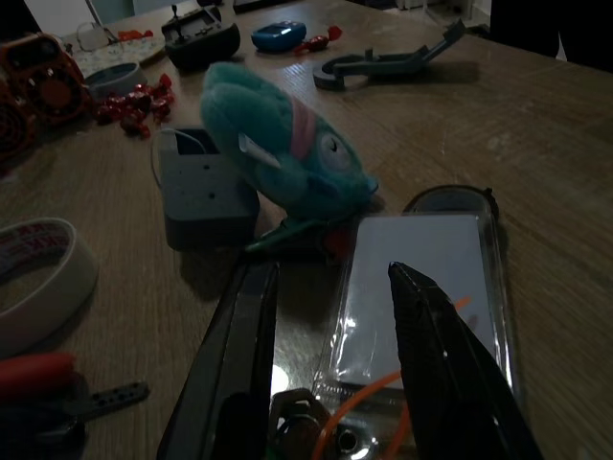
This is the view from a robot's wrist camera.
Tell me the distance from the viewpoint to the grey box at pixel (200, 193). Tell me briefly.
Roughly 20.8 centimetres.

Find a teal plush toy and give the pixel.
(286, 144)

